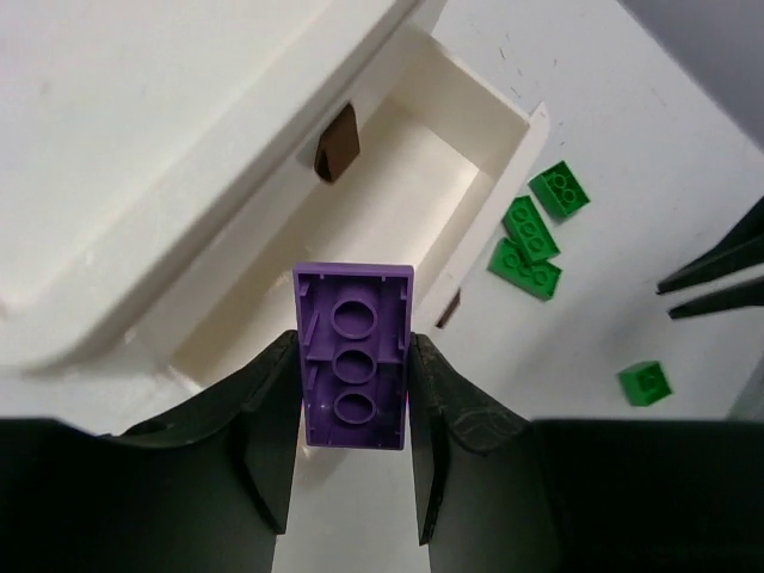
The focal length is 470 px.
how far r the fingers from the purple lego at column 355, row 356 Distance is 0.9 centimeters.
